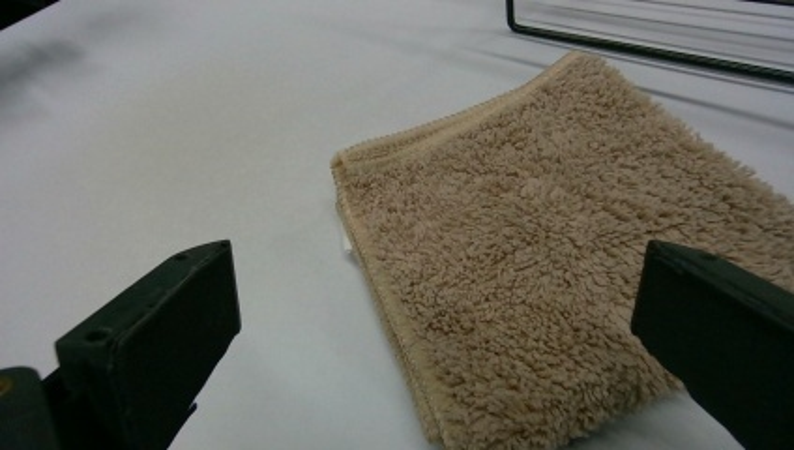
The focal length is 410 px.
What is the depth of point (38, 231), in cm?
23.2
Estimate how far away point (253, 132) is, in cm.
24.0
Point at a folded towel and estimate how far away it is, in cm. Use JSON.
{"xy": [551, 282], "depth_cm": 13.6}
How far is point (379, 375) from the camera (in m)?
0.138
